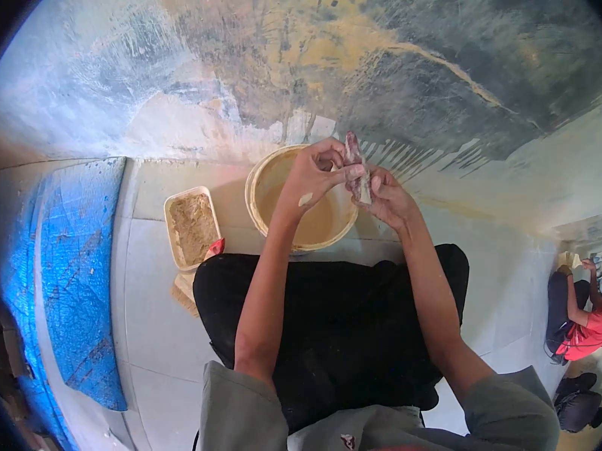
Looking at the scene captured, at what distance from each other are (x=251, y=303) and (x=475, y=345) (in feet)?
2.429

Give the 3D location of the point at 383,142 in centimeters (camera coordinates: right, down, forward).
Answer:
(15.5, -16.1, 40.3)

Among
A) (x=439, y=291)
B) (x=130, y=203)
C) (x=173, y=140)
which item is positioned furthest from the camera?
(x=130, y=203)

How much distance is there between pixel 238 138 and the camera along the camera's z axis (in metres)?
0.444

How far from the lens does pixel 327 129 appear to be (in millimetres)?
394

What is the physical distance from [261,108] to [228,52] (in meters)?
0.127

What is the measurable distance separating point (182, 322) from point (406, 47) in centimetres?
64.9

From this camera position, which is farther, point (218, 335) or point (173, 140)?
point (173, 140)

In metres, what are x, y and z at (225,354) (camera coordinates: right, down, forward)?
(-0.141, 0.232, 0.358)

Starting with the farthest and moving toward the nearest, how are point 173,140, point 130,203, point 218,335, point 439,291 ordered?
point 130,203, point 173,140, point 218,335, point 439,291

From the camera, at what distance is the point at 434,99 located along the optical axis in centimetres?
26.3

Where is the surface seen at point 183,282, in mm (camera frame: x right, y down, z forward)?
(-261, 124, 454)

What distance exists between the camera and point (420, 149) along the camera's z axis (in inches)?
15.68

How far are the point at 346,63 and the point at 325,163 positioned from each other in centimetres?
15.4

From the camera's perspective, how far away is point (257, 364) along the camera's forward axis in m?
0.271

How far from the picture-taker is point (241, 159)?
52.3 cm

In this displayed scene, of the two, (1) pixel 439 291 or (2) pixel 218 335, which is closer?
(1) pixel 439 291

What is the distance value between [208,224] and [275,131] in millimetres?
258

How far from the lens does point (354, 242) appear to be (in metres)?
0.568

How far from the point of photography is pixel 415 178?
565mm

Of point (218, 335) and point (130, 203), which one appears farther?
point (130, 203)

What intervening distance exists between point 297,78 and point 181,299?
0.500 metres

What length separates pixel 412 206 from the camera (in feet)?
1.114
